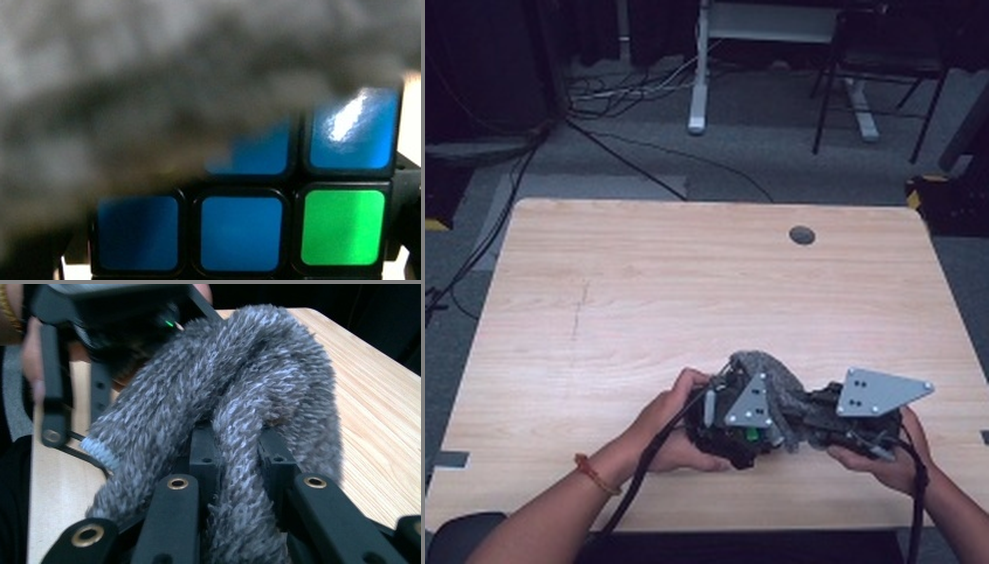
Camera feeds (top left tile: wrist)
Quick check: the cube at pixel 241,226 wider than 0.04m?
no

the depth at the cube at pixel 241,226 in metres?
0.068m

